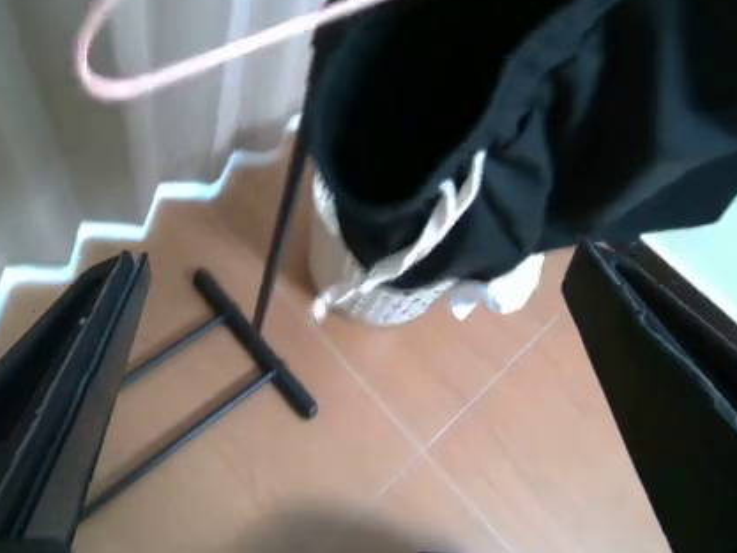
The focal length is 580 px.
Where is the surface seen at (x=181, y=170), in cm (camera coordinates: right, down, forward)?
(-44.7, -25.1, 133.0)

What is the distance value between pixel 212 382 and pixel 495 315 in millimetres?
712

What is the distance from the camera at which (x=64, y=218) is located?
1.16 meters

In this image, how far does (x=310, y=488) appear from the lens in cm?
113.0

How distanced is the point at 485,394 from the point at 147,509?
2.510ft

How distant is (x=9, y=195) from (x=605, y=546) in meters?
1.38

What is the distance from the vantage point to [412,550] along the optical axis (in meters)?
1.12

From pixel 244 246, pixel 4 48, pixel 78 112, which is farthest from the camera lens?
pixel 244 246

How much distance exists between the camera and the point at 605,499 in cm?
128.1

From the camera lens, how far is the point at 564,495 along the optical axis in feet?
4.14

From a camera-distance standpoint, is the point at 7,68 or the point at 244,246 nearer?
the point at 7,68

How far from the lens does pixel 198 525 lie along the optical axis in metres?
1.04

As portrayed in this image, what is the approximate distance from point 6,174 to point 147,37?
350 millimetres

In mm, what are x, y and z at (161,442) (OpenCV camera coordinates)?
(-414, 331, 1099)

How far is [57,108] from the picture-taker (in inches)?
37.85

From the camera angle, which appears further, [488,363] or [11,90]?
[488,363]

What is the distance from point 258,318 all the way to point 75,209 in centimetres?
46.4

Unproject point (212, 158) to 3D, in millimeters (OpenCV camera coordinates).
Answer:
(-385, -290, 1385)

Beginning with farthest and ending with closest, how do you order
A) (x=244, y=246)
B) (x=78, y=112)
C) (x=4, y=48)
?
(x=244, y=246) → (x=78, y=112) → (x=4, y=48)

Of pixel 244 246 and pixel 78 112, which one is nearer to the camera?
pixel 78 112

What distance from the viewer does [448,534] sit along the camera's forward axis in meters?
1.15

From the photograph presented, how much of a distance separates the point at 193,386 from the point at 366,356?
39.2cm

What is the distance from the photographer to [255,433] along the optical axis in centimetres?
116.0
